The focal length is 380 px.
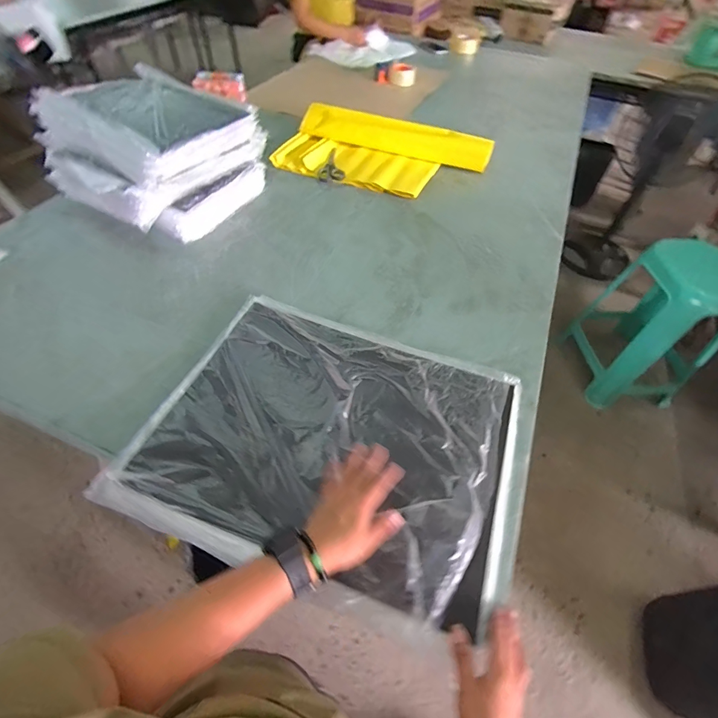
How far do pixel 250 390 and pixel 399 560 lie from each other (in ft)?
1.108

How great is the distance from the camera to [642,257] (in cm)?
144.4

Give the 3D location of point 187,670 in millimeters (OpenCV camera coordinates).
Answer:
(-151, 274, 331)

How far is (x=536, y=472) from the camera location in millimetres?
1414

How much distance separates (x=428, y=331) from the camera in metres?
0.730

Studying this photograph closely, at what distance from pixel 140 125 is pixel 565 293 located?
201.1 cm

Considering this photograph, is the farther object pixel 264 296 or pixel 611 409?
pixel 611 409

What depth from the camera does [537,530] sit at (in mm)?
1314

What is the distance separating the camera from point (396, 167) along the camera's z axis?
111.5cm

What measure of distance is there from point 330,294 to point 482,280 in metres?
0.336

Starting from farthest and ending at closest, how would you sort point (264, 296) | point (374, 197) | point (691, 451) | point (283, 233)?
point (691, 451) > point (374, 197) > point (283, 233) > point (264, 296)

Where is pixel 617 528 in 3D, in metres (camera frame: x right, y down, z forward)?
(0.908, 0.594, 1.320)

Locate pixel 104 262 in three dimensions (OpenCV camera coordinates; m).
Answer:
(-0.563, -0.212, 0.830)

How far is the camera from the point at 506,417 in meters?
0.604

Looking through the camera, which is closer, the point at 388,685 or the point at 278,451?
the point at 278,451

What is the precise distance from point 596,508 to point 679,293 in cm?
80.6

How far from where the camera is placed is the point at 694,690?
3.097 feet

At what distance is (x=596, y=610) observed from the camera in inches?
45.67

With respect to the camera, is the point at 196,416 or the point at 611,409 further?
the point at 611,409

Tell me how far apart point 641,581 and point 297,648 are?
1098mm

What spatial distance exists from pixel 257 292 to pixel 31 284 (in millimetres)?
476

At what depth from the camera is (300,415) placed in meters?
0.590

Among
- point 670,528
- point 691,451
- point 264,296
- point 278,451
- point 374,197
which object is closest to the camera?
point 278,451
